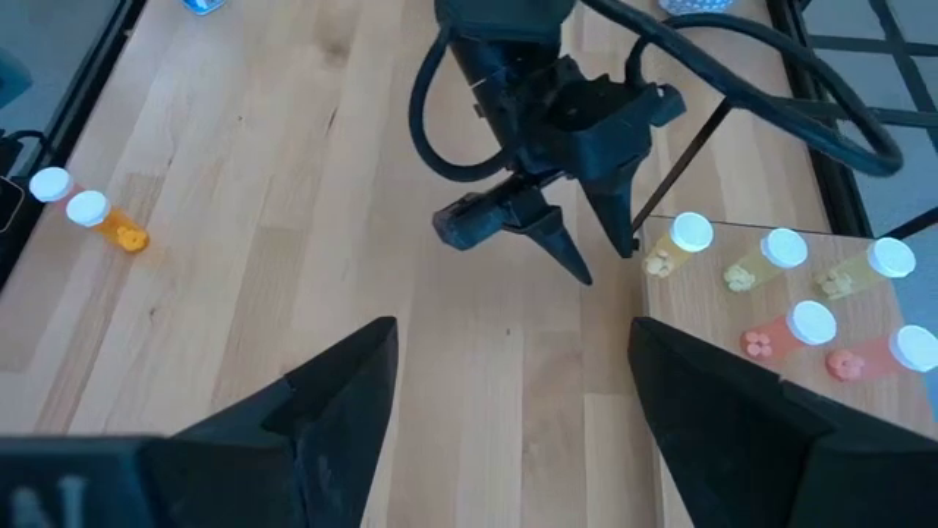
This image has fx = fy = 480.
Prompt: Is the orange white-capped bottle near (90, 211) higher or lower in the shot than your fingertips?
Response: In the shot, the orange white-capped bottle near (90, 211) appears higher than the fingertips.

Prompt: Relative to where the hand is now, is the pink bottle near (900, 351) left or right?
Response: The answer is right.

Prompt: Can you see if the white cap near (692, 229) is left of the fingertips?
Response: No.

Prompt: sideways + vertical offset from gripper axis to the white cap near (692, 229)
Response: The sideways and vertical offset from the gripper's axis to the white cap near (692, 229) is 14.1 cm to the right and 3.4 cm down.

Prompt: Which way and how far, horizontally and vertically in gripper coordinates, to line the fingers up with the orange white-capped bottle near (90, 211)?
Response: Go 28.7 cm to the left and 3.1 cm down.

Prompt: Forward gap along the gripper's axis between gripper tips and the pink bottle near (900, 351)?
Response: Roughly 15.4 cm.

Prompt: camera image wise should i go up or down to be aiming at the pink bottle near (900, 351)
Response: Move down in the image.

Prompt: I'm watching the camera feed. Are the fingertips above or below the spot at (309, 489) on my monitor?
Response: The fingertips appear above the spot at (309, 489) in the photo.

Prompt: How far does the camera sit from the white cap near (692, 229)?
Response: Approximately 31.5 cm.

